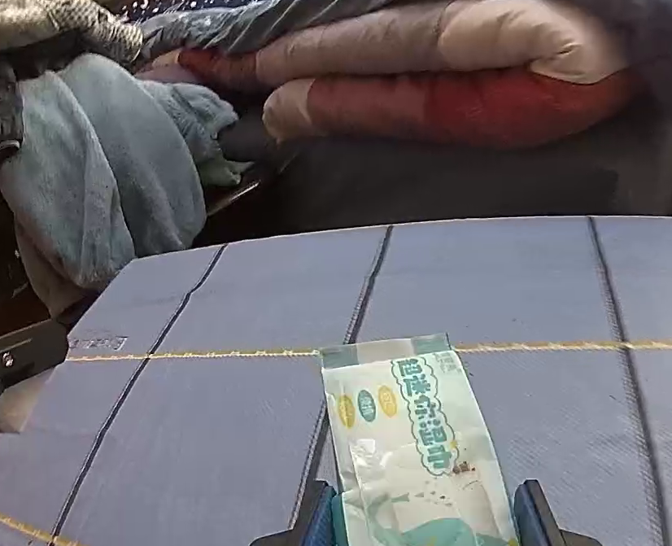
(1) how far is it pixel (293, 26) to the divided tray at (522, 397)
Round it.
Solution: Not found
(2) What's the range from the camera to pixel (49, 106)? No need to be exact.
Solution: 598 mm
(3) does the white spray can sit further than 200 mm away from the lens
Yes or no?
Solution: Not in the image
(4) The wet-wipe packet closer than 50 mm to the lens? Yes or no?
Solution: No
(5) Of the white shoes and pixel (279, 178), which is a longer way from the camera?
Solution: Not in this picture
